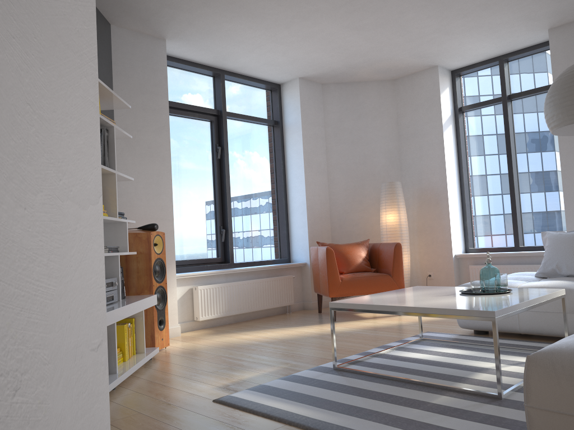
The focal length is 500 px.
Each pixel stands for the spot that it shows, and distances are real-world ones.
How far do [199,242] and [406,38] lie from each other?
10.6 feet

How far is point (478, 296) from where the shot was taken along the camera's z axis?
310 centimetres

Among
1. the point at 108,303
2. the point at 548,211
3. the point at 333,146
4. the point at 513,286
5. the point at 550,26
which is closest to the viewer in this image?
the point at 108,303

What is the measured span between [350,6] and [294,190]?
254 cm

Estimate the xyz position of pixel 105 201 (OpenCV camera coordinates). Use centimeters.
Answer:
(-133, -10, 363)

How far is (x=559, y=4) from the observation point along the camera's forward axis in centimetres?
479

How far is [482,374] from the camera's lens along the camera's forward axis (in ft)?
9.56

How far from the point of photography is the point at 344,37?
17.3ft

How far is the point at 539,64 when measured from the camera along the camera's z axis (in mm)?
5877

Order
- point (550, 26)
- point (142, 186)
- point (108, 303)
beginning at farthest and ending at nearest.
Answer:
point (550, 26), point (142, 186), point (108, 303)

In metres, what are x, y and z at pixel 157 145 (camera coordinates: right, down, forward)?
(-1.28, -0.68, 4.91)

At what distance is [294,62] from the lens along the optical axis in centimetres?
591

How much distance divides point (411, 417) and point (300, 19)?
3.80 m

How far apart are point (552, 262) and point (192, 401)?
10.5ft

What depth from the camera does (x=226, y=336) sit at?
4721 mm

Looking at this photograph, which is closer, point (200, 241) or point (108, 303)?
point (108, 303)

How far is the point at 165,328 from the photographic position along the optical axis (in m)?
4.24

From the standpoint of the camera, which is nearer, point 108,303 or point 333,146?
point 108,303

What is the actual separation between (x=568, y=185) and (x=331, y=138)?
9.45 feet

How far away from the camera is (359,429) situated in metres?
2.16

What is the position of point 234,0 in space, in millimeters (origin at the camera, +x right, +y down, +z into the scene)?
(-465, -1880, 4359)

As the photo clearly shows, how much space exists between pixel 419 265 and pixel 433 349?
2.94 metres

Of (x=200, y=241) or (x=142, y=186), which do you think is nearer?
(x=142, y=186)
